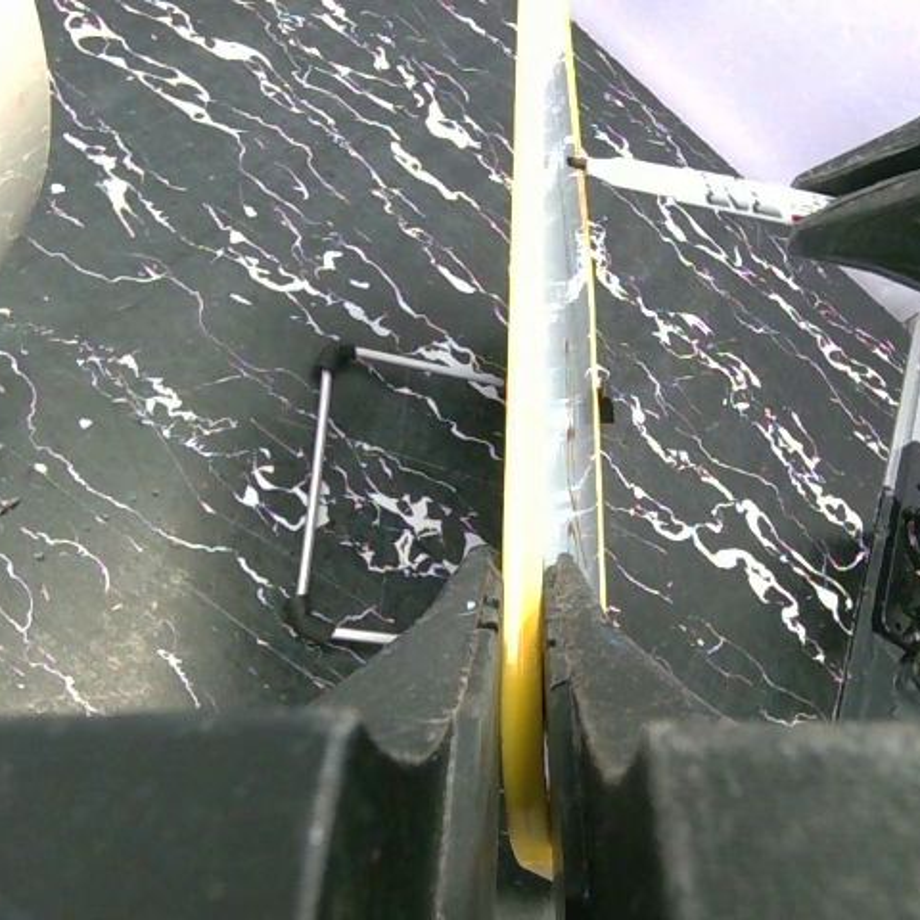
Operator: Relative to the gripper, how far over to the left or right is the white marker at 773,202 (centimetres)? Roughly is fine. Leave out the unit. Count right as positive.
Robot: 7
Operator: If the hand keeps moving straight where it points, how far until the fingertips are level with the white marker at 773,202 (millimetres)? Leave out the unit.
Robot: 140
